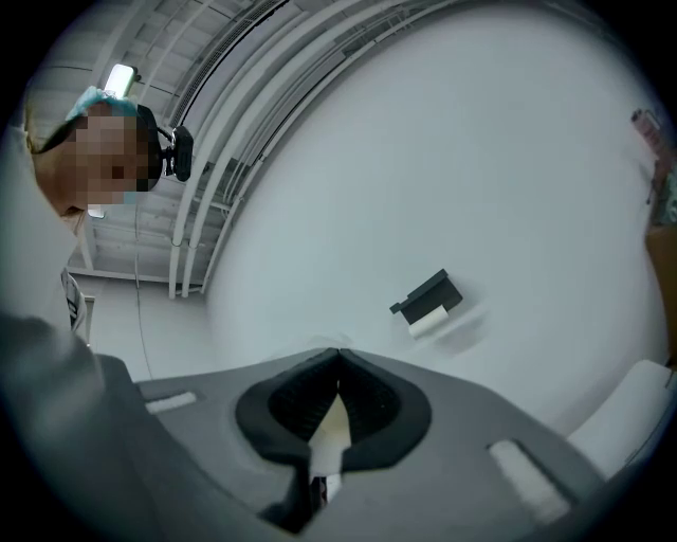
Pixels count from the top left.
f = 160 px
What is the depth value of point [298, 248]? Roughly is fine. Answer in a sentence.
From where the picture was taken, point [298, 248] is about 834 millimetres away.
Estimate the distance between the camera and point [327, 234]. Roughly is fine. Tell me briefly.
From the lens, point [327, 234] is about 730 millimetres away.
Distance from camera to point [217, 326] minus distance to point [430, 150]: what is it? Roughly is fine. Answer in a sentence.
Along the optical axis, point [217, 326] lies beyond point [430, 150] by 1089 millimetres.
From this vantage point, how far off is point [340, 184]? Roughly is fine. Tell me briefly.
In camera coordinates, point [340, 184] has a depth of 721 millimetres.
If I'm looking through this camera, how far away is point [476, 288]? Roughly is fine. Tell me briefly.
The distance between the lens and point [476, 288] is 389 millimetres.
